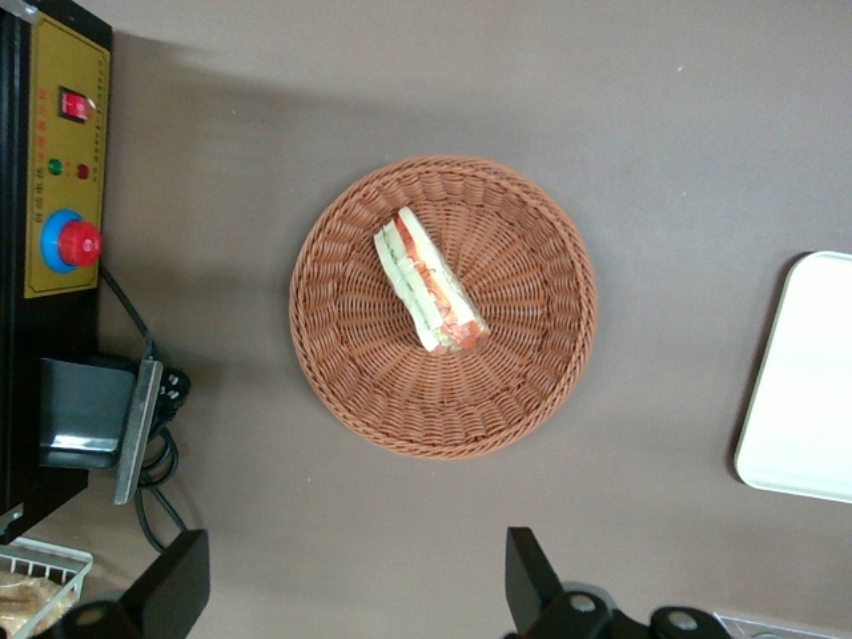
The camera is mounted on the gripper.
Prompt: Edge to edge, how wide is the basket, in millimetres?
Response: about 291 mm

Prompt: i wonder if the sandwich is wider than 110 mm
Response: nope

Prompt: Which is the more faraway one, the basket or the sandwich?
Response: the basket

